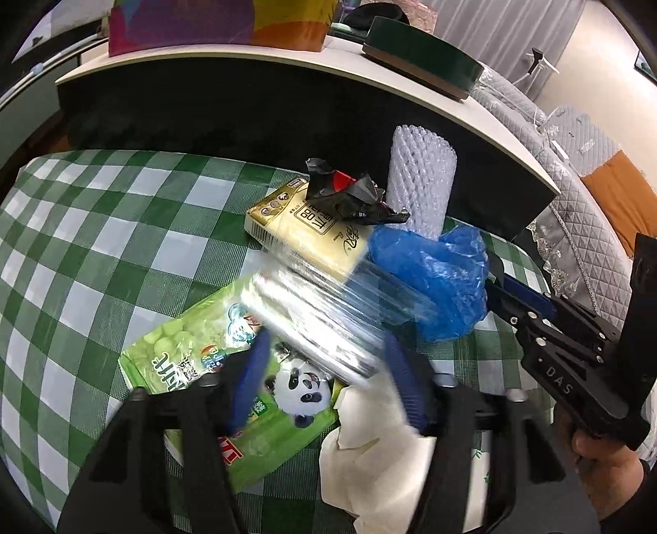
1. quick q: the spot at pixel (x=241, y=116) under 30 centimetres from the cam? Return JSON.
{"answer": true}
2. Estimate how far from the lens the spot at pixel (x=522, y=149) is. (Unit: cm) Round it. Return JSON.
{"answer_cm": 22}
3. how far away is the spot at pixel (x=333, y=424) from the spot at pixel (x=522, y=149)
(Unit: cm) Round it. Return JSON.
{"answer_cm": 35}
